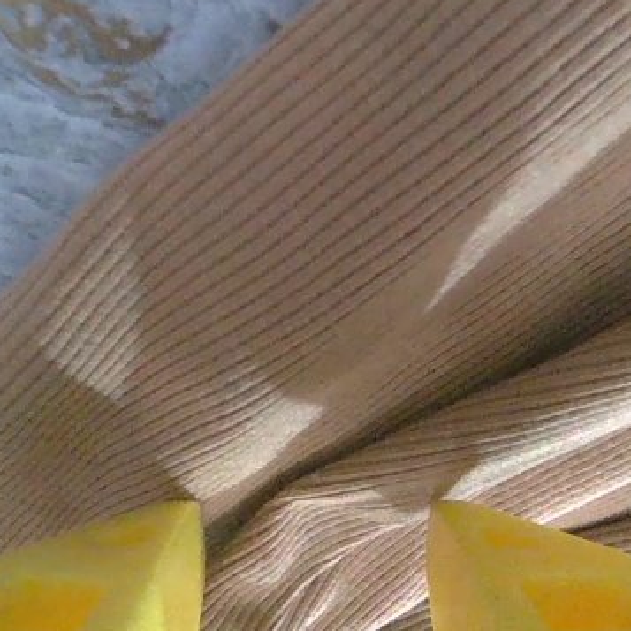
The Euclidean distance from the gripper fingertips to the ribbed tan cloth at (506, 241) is 4.8 centimeters.
